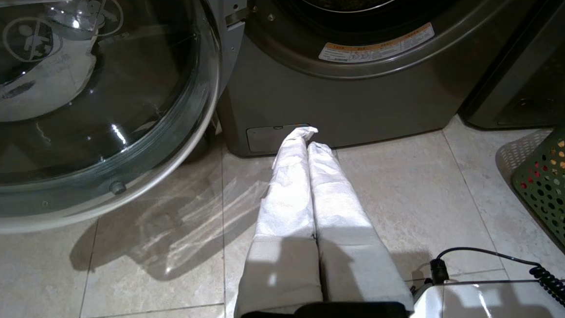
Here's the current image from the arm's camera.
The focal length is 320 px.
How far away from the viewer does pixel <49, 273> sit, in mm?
Maybe 771 millimetres.
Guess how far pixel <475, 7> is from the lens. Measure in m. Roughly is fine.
It's about 0.62 metres away.
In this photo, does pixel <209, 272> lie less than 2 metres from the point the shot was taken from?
yes
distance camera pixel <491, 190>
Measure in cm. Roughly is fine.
87 centimetres.
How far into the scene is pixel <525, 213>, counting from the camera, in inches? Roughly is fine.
33 inches from the camera.
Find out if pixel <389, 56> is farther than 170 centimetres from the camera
no
